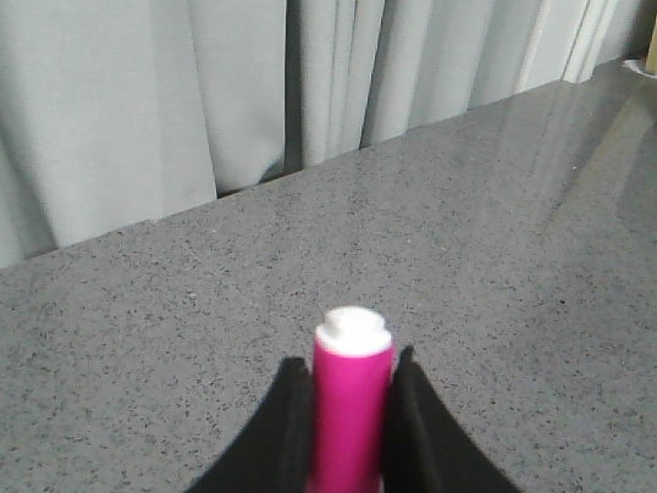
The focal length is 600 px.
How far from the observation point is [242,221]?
47.7 cm

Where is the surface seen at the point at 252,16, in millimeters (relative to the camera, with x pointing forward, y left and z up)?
(470, 60, 181)

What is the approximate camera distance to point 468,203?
1.788ft

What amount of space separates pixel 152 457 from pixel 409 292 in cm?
20.5

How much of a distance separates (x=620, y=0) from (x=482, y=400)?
2.581ft

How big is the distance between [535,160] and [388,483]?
0.598m

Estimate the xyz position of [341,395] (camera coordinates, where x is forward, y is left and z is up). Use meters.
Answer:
(0.099, -0.002, -0.025)

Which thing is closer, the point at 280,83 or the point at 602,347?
the point at 602,347

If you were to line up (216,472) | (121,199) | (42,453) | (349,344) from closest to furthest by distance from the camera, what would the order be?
1. (216,472)
2. (349,344)
3. (42,453)
4. (121,199)

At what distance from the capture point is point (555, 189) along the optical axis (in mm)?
588

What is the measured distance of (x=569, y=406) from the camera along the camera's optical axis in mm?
355

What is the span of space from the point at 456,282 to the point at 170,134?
0.234 metres

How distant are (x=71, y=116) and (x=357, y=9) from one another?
28.0 centimetres

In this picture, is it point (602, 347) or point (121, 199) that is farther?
point (121, 199)

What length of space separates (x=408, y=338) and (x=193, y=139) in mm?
219

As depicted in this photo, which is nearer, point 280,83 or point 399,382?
point 399,382

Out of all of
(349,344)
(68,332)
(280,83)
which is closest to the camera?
(349,344)

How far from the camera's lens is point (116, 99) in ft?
1.283

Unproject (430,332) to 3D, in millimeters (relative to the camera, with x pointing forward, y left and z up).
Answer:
(396, -68, -57)

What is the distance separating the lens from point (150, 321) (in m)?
0.376

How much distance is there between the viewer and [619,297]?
451mm

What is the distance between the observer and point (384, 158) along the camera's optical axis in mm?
601

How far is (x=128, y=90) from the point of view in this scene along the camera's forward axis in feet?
1.284
